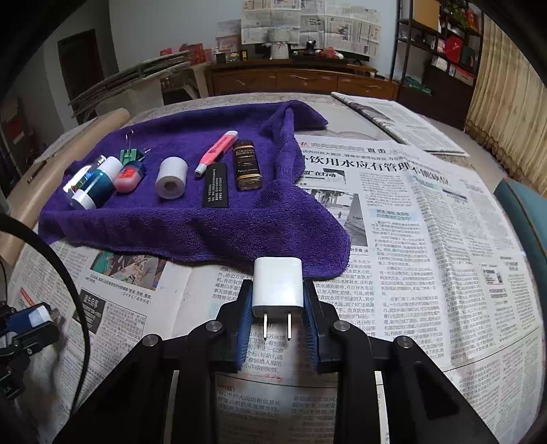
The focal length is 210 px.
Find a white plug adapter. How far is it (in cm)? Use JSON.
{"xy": [277, 283], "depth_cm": 10.6}
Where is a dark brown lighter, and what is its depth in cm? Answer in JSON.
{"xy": [248, 169], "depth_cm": 18.3}
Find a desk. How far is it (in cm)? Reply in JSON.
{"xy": [336, 121], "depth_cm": 29.2}
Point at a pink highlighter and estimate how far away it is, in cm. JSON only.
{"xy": [215, 154], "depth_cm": 20.1}
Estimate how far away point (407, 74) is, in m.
1.483
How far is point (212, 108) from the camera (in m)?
0.249
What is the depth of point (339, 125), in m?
0.281
